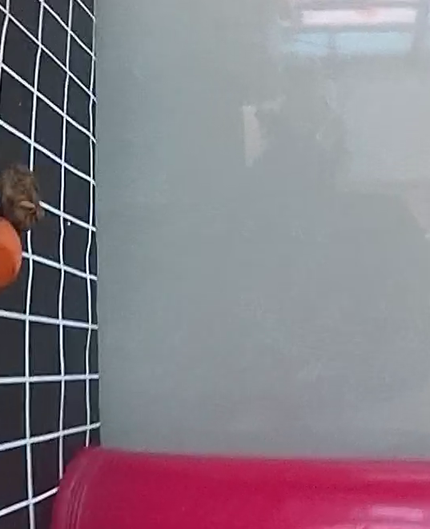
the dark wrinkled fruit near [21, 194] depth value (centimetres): 32
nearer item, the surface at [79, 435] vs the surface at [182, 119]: surface at [79, 435]
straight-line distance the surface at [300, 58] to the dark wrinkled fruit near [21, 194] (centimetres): 31
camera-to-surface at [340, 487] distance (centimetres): 38
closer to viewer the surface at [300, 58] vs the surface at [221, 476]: surface at [221, 476]
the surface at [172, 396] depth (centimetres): 49
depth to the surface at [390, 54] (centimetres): 51
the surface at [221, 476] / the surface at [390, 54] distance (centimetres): 39
